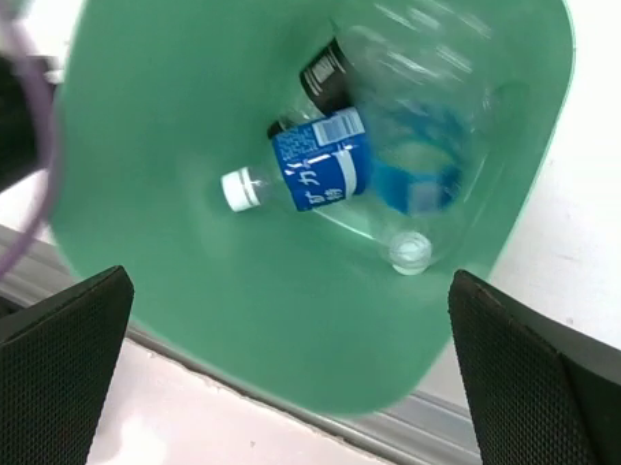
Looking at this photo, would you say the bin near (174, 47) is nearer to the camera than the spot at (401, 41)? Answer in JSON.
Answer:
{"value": true}
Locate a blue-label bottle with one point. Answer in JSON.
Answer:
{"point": [313, 173]}
